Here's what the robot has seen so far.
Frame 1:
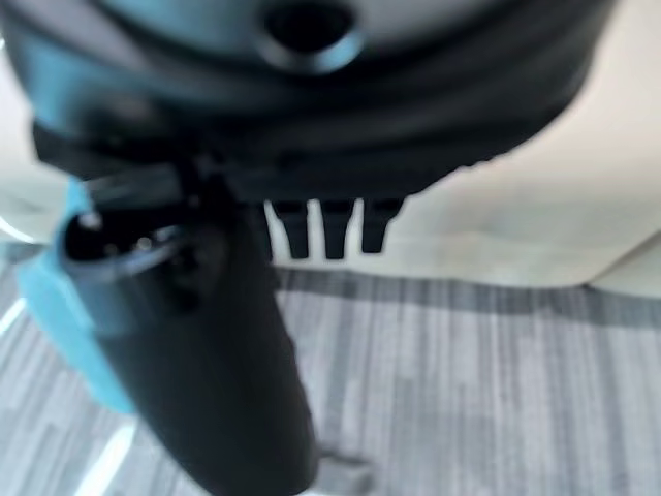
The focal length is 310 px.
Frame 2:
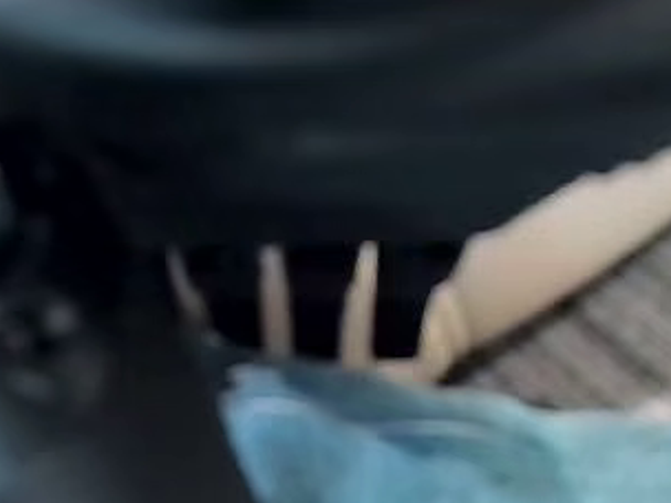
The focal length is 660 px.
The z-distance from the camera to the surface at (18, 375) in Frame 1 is 80.6 centimetres.
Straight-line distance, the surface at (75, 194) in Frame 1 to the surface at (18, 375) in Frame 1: 73.2 centimetres.
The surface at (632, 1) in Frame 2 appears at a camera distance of 5.4 centimetres.
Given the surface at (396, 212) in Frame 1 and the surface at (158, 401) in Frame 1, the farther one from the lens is the surface at (396, 212) in Frame 1.
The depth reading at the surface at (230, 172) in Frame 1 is 5.9 centimetres.
